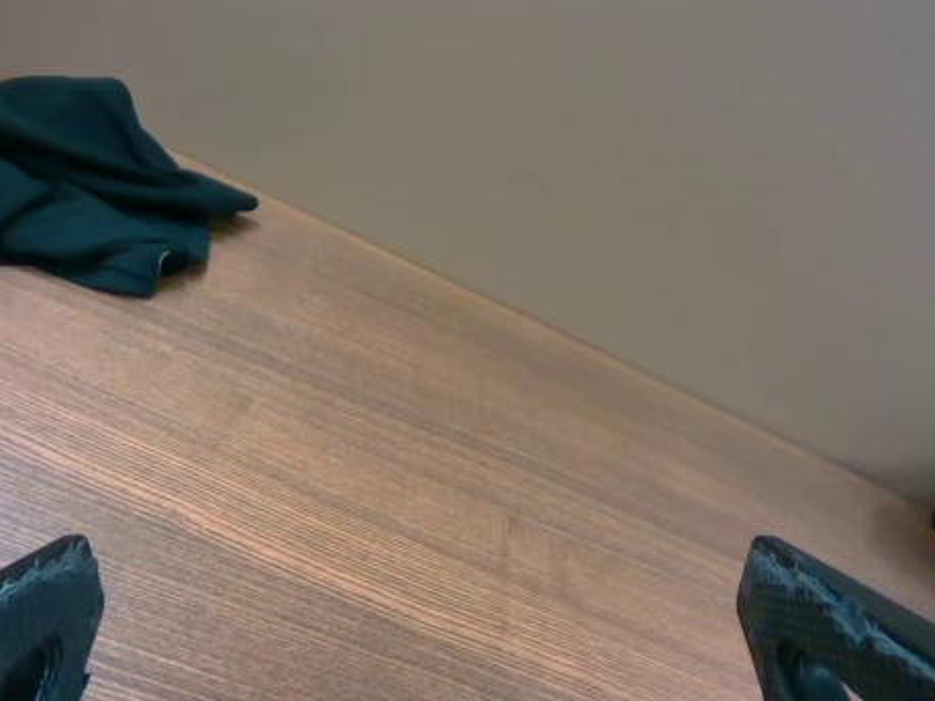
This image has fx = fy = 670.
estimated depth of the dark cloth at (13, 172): 39.3 centimeters
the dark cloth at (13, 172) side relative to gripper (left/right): left
